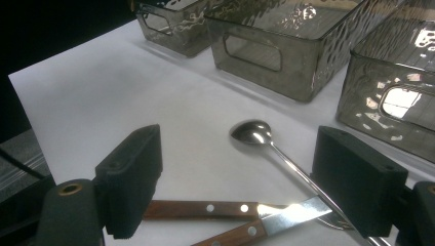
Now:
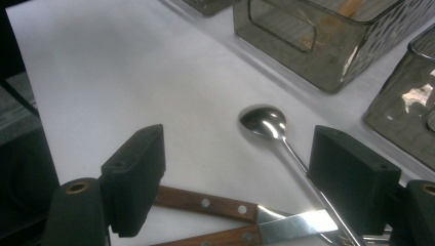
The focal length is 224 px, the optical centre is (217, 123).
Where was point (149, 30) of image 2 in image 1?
[140, 74]
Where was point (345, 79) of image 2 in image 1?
[314, 88]
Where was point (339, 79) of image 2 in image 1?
[309, 89]
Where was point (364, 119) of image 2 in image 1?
[337, 118]
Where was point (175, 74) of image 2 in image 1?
[169, 106]
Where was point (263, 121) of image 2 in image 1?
[251, 132]
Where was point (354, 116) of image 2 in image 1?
[328, 117]
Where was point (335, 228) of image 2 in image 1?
[329, 210]
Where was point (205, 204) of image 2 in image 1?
[210, 209]
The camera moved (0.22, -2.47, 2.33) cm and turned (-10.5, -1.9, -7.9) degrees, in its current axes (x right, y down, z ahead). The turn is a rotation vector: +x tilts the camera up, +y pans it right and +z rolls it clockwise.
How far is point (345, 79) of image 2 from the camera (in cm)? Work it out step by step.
In image 1: (314, 88)
Lens distortion: small
Without the rotation = (314, 88) rotated by (10.5, 1.9, 7.9) degrees = (334, 59)
Shift in y = 59 - 79 = -20 px
Pixels from centre = 59 - 123 = -64 px
Depth = (focal length × move down - pixels from centre × move ahead) / shift = (224 × (-2.47) - (-64) × 2.33) / (-20) = (-553.28 - (-149.12)) / (-20) = -404.16 / (-20) = 20.2 cm
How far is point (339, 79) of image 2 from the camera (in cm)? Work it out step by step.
In image 1: (309, 89)
Lens distortion: small
Without the rotation = (309, 89) rotated by (10.5, 1.9, 7.9) degrees = (329, 59)
Shift in y = 59 - 79 = -20 px
Pixels from centre = 59 - 123 = -64 px
Depth = (focal length × move down - pixels from centre × move ahead) / shift = (224 × (-2.47) - (-64) × 2.33) / (-20) = (-553.28 - (-149.12)) / (-20) = -404.16 / (-20) = 20.2 cm
